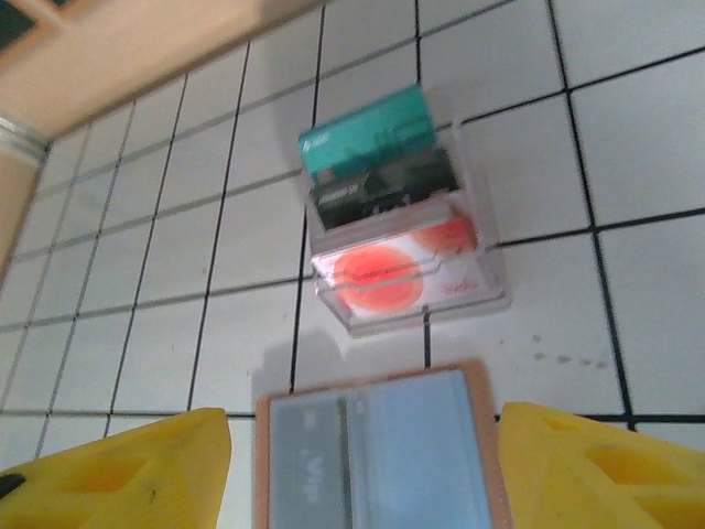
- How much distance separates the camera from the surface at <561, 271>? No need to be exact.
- around 10 in
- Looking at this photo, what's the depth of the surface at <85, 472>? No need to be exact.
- around 3 in
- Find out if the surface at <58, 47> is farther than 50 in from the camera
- no
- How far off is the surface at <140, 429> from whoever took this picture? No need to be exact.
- around 3 in
